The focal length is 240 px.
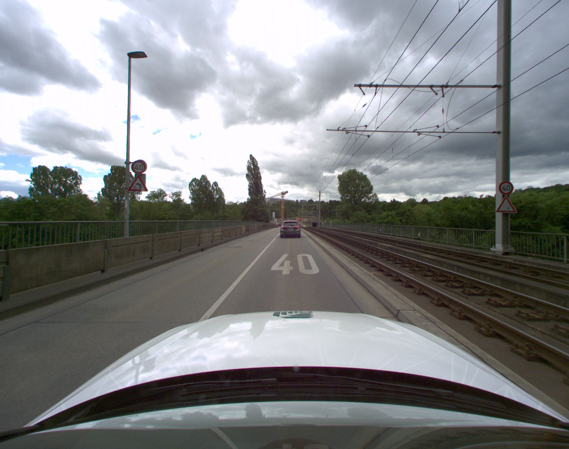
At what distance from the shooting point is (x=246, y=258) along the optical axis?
31.6 feet

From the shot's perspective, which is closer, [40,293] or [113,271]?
[40,293]

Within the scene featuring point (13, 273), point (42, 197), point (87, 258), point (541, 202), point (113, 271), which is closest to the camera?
point (13, 273)

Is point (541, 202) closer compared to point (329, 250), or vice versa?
point (329, 250)

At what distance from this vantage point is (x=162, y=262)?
8.36 metres

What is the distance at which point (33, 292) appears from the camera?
4.55m

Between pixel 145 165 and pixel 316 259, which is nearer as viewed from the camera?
pixel 316 259

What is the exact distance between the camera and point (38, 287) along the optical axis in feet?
15.9

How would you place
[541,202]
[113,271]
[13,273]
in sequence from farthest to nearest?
[541,202] → [113,271] → [13,273]

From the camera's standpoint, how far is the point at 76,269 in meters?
5.52

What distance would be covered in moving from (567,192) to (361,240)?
92562 millimetres

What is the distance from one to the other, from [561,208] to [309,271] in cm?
9927

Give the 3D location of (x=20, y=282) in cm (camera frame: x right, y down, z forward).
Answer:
(-463, 100, 440)

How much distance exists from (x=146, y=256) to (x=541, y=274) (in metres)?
12.0

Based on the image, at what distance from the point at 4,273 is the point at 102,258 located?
83.4 inches

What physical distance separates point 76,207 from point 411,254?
10038 cm

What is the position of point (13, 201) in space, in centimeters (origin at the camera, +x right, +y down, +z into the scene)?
(-8607, -717, 7930)

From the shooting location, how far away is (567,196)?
2665 inches

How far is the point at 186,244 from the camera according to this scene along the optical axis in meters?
11.1

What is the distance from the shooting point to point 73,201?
8009 centimetres

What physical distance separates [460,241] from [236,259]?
12331 millimetres

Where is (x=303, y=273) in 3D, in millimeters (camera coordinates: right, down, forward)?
(514, 1341, 6747)

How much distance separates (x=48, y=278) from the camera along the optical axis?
4.90m
